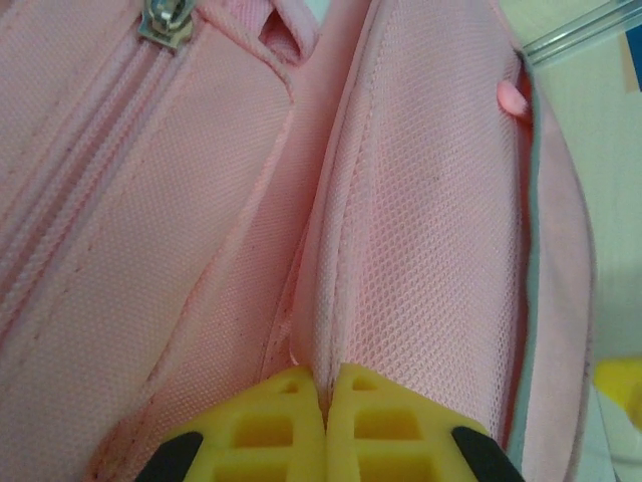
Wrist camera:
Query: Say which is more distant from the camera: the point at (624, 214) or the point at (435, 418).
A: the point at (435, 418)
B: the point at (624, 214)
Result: B
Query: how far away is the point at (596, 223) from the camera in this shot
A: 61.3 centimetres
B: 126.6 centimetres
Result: A
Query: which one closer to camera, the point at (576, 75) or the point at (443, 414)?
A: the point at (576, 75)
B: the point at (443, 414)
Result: B
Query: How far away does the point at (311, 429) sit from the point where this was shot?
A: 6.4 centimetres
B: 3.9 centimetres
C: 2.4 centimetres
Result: A
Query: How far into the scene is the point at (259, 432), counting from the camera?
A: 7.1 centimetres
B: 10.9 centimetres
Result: A
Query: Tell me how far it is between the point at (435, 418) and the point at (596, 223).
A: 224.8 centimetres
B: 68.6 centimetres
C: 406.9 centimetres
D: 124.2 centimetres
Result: B
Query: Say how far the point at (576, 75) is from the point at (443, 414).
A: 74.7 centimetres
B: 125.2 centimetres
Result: A
